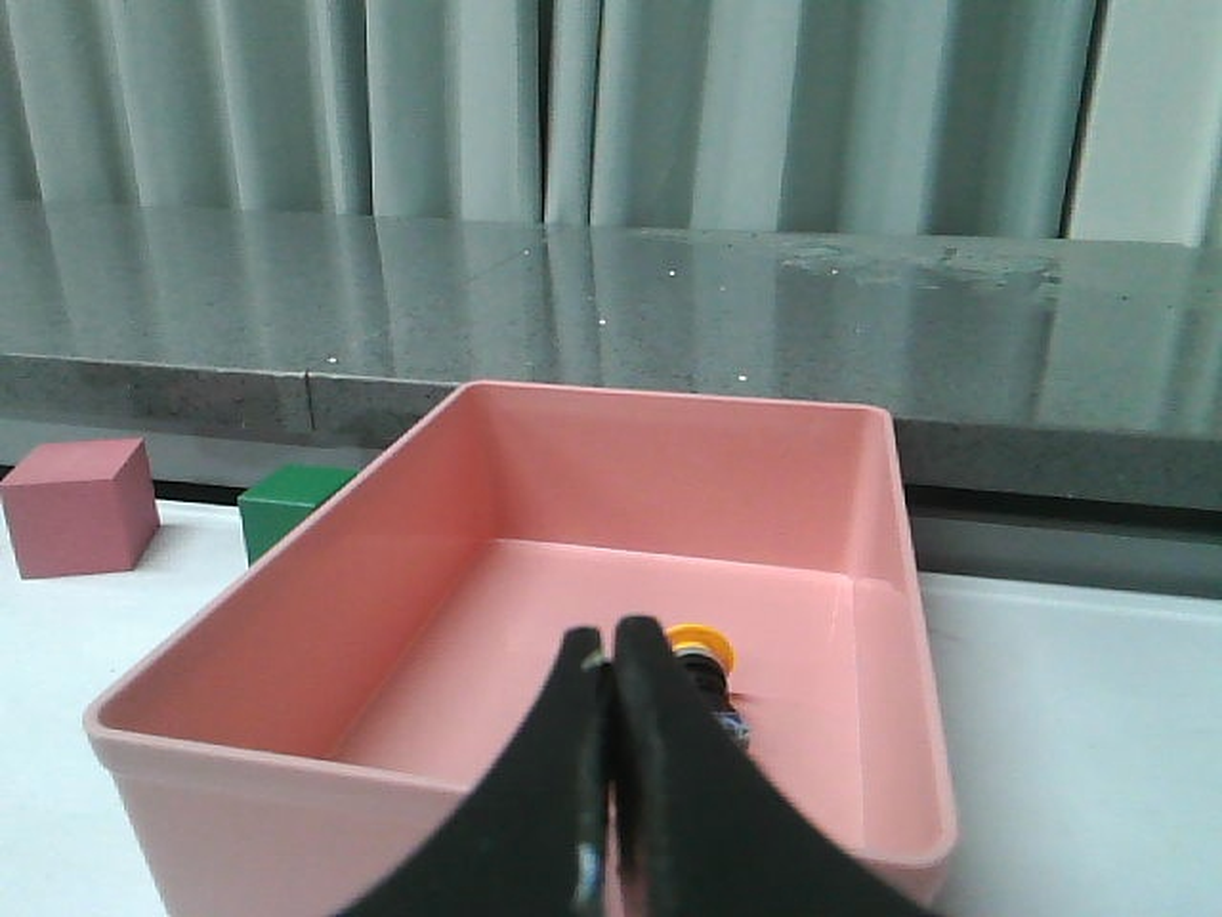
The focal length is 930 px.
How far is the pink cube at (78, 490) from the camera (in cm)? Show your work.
Real size ~ 8.2 cm
Endpoints: (74, 441), (85, 571)
Size in the image = sqrt((85 - 74)**2 + (571 - 441)**2) = 130 px
Depth = focal length * real size / size in the image = 930 * 8.2 / 130 = 58.7 cm
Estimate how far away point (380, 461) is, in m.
0.439
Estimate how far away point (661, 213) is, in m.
1.131
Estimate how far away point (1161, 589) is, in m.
0.508
